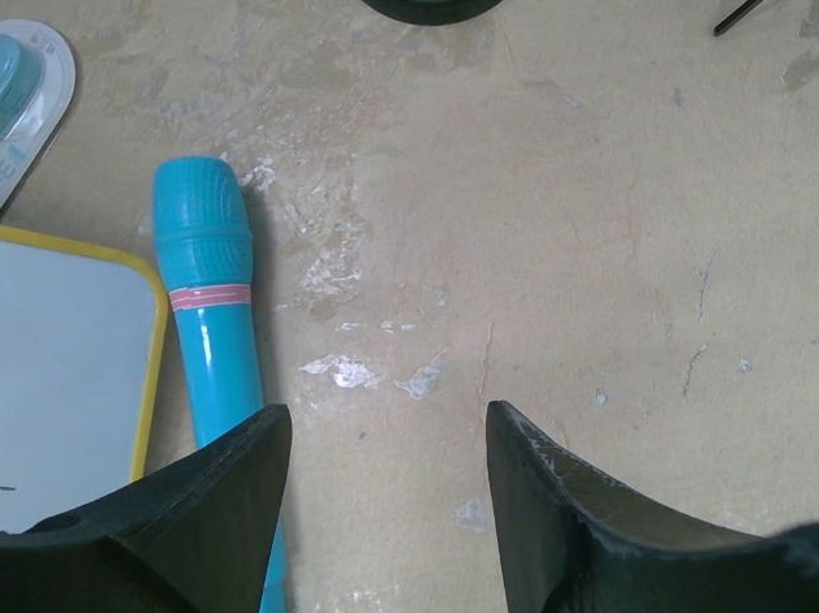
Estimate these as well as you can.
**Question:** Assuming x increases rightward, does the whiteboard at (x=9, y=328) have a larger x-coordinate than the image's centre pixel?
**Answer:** No

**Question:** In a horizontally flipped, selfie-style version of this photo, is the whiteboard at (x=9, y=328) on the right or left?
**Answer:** Right

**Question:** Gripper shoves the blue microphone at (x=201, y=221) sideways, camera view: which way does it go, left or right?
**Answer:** Left

